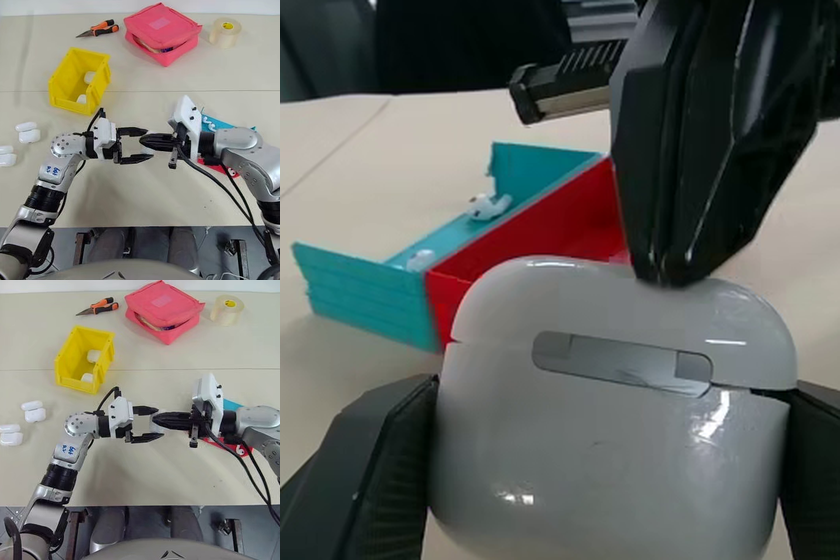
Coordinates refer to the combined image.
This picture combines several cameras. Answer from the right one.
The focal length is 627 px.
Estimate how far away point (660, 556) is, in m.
0.082
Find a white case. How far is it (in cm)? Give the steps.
Location: (616, 428)
Endpoints: (438, 397), (780, 453)
Size in pixels = sqrt((780 - 438)**2 + (453 - 397)**2) = 347 px
Actual size ~ 5.0 cm
Depth = focal length * actual size / size in pixels = 627 * 5.0 / 347 = 9.0 cm
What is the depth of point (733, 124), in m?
0.087
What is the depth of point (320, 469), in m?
0.069
